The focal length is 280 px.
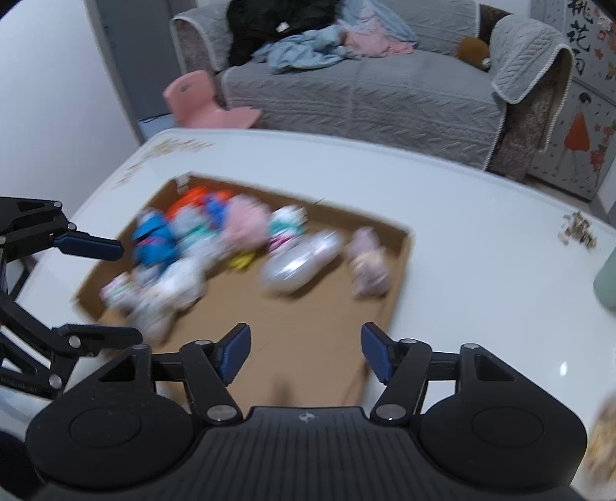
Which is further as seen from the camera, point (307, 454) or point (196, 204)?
point (196, 204)

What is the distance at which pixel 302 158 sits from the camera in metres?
0.362

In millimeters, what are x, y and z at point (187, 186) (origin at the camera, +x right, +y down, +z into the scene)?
(-160, -106, 300)

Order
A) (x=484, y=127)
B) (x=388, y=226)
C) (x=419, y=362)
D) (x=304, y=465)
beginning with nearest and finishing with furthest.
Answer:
(x=304, y=465)
(x=419, y=362)
(x=388, y=226)
(x=484, y=127)

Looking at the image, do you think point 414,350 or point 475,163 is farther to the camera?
point 475,163

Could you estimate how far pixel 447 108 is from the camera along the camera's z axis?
625 mm

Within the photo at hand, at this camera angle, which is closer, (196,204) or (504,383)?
(504,383)

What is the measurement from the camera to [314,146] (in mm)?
373

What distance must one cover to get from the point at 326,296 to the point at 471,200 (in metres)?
0.224

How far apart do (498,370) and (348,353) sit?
160mm

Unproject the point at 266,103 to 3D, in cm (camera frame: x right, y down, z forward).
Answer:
(-16.9, -54.2, 76.2)

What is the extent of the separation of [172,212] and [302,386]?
0.749 feet

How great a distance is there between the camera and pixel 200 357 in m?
0.080

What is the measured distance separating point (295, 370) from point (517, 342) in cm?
21.3

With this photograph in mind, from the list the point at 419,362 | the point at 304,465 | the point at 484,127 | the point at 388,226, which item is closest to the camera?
the point at 304,465

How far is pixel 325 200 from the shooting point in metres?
0.320

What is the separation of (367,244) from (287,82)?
718 millimetres

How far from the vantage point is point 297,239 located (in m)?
0.248

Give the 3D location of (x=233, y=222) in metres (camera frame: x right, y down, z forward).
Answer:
(-0.081, -0.048, 0.250)

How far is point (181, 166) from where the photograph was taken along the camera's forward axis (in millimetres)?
394

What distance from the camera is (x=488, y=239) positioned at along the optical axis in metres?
0.280

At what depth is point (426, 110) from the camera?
65.5 centimetres

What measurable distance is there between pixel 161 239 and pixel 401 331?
24.4cm
